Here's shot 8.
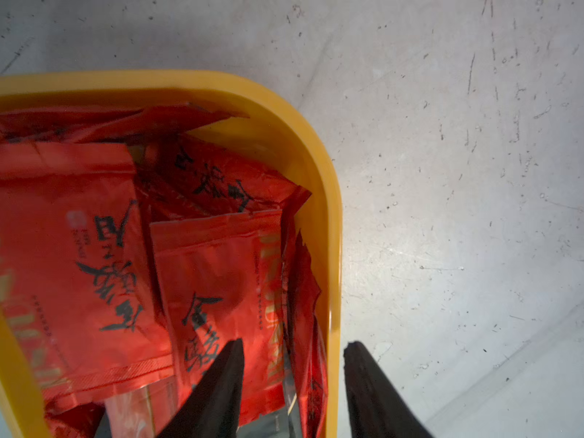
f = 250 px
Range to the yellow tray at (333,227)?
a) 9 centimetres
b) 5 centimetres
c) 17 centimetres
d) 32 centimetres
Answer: a
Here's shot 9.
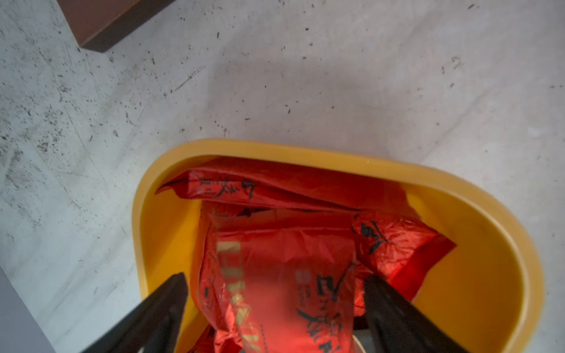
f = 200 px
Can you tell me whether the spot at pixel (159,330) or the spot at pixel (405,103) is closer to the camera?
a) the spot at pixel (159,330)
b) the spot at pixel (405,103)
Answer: a
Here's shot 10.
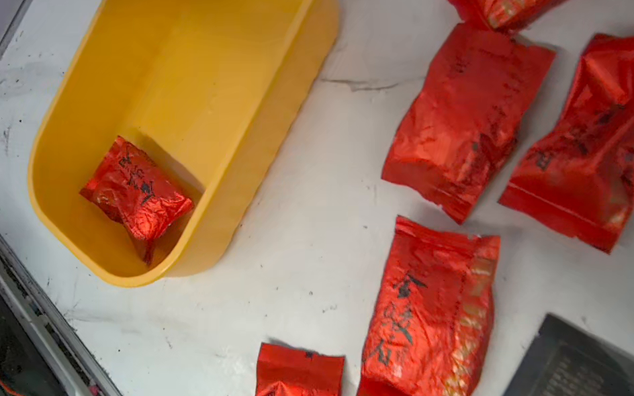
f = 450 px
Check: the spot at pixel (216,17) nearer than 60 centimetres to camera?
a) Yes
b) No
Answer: a
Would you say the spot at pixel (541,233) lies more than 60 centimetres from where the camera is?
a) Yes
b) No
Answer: b
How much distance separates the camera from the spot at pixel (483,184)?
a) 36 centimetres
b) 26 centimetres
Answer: b
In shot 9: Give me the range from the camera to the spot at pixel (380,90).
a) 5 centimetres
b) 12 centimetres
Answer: b
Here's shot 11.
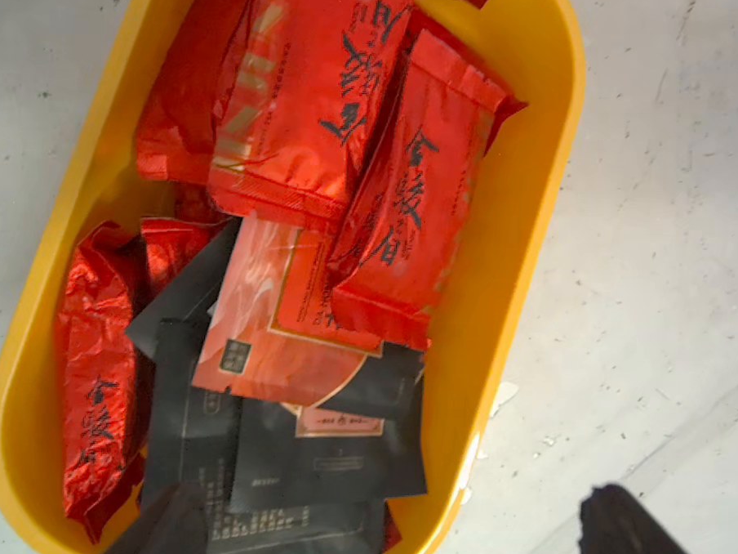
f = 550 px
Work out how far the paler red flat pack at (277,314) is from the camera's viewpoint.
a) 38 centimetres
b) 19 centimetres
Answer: b
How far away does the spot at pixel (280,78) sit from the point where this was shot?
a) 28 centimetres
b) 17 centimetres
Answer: b
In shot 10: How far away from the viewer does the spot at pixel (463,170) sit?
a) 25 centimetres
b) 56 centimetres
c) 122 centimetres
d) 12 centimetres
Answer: a
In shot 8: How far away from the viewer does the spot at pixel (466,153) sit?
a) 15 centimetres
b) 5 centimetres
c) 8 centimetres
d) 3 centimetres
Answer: a
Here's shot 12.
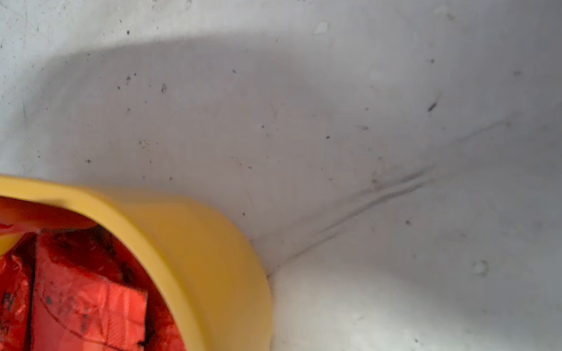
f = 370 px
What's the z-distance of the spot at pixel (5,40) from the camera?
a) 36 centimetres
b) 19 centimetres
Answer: b
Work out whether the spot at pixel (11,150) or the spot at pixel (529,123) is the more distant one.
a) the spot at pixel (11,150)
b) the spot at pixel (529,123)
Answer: a
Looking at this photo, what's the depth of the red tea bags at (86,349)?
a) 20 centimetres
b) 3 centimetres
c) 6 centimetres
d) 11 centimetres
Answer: d
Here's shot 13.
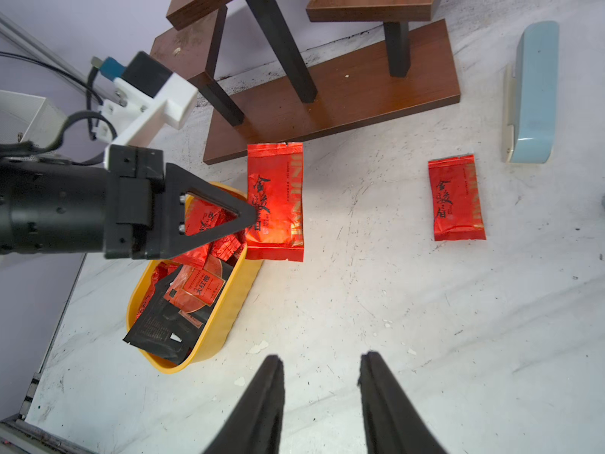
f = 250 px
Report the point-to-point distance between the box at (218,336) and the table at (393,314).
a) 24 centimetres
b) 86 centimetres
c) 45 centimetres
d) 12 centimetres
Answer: a
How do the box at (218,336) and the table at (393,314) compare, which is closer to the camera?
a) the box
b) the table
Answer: b
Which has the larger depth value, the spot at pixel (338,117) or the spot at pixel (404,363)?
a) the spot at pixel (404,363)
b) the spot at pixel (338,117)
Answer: b
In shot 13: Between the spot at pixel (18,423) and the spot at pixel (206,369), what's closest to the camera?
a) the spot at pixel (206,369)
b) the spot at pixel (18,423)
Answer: a
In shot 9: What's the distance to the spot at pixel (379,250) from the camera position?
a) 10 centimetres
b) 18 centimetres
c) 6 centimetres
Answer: a
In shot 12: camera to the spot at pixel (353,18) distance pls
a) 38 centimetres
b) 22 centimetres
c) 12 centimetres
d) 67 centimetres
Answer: c
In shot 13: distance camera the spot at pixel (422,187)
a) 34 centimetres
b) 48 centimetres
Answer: a
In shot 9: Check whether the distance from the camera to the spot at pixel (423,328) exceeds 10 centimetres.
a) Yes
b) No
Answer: b
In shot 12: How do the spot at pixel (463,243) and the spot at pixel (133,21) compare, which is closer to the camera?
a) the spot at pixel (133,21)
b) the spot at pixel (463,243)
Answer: b
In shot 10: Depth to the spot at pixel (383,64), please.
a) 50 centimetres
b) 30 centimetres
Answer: b
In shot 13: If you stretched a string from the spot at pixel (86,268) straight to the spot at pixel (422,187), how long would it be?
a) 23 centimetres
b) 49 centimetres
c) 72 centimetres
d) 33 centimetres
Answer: c
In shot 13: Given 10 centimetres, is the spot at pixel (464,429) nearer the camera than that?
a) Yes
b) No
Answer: b
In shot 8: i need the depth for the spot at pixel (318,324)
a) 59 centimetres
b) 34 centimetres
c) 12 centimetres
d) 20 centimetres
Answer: c
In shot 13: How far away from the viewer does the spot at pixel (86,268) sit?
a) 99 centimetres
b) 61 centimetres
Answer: b
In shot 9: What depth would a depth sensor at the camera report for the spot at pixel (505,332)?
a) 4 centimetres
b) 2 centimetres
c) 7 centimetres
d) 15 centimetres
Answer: c
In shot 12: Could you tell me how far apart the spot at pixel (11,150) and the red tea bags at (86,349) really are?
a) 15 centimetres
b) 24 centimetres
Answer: a
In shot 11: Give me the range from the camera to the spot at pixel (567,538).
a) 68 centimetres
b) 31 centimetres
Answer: b
